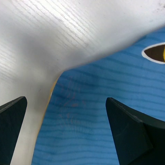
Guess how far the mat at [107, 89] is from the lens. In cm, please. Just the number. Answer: 18.3
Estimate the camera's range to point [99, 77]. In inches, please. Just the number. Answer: 6.9
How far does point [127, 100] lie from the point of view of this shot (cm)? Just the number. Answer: 19.7
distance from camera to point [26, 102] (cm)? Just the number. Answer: 14.6
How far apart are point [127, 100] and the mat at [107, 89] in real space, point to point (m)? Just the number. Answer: 0.039
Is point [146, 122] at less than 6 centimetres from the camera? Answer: no
